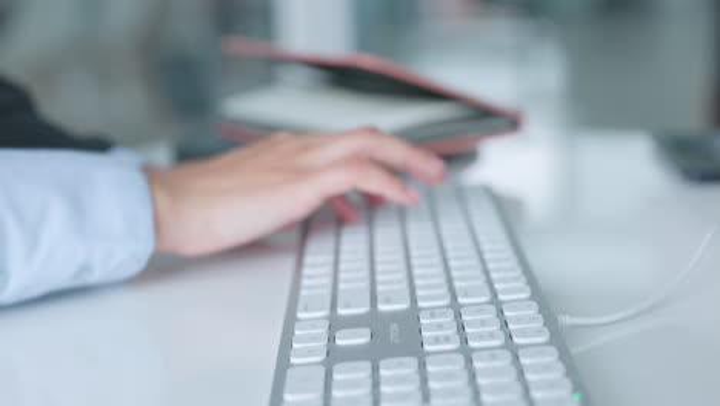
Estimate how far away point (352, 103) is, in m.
0.902
